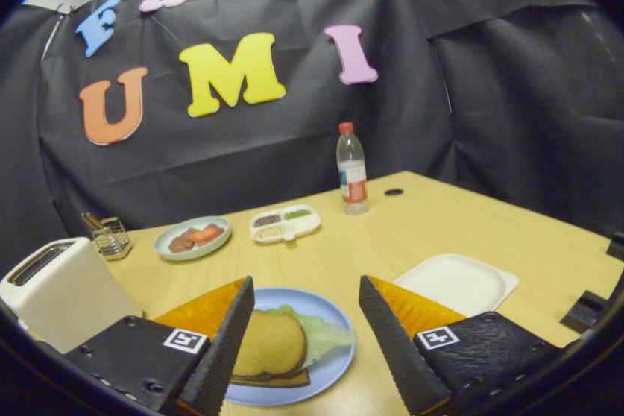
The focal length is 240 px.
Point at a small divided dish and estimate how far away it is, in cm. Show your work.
Location: (285, 224)
Edge pixels: (250, 233), (319, 216)
Size in the image = sqrt((319 - 250)^2 + (233 - 216)^2) = 71 px
Actual size ≈ 16.2 cm
Depth = focal length * actual size / size in the image = 240 * 16.2 / 71 = 54.8 cm
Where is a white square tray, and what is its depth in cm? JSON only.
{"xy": [456, 282], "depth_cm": 23.3}
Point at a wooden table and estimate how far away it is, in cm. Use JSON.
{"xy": [485, 222], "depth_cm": 36.4}
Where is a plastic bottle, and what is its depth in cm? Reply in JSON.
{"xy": [351, 170], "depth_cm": 52.9}
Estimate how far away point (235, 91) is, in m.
0.773
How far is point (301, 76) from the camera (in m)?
0.819
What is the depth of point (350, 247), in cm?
40.9
